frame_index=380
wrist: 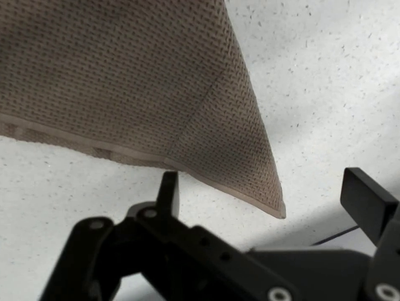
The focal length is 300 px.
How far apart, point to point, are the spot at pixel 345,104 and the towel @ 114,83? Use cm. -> approximately 21.6cm
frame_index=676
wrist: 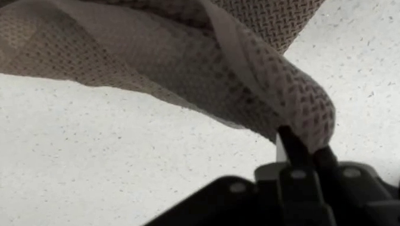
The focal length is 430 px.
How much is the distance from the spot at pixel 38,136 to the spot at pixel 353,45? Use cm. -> approximately 25.9cm
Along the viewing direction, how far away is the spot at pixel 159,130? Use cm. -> approximately 36.0cm
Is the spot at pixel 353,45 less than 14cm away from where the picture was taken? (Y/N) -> N
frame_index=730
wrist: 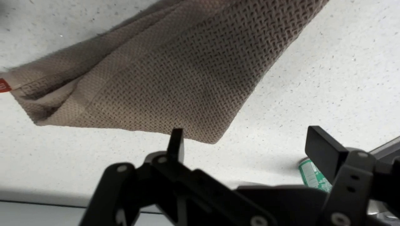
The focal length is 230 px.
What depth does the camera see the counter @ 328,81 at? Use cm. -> approximately 25.0cm
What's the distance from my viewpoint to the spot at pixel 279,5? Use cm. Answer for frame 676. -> approximately 24.5cm
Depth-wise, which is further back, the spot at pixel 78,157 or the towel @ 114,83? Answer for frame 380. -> the spot at pixel 78,157
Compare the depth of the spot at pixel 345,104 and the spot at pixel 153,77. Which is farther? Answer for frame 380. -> the spot at pixel 345,104
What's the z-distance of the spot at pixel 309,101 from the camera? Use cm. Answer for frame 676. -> approximately 15.2cm
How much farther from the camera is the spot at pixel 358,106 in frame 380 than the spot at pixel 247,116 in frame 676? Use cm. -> 11.7cm
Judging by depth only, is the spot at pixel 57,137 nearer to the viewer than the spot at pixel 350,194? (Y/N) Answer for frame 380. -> N
